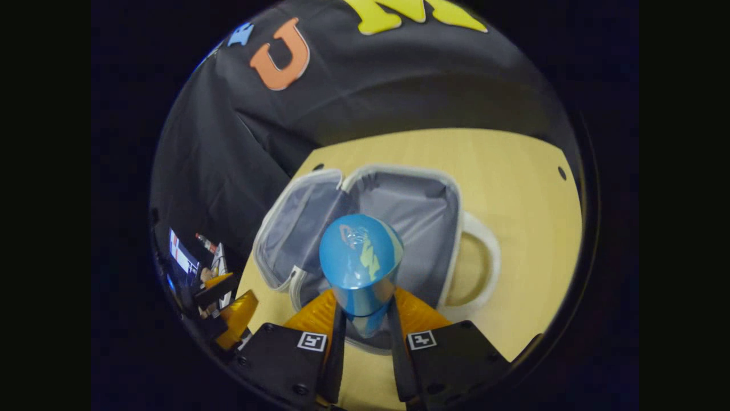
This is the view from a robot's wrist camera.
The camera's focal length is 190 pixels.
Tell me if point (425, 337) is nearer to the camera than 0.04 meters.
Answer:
Nope
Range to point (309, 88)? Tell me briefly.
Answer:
Close to 0.417 meters.
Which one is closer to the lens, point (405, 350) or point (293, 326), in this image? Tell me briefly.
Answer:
Point (405, 350), it seems.
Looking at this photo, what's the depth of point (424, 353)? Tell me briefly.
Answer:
It's about 0.058 meters away.
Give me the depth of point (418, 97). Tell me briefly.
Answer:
Around 0.450 meters.
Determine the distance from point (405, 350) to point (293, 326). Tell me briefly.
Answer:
It's about 0.063 meters.
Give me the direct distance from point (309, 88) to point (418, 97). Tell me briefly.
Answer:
roughly 0.339 meters
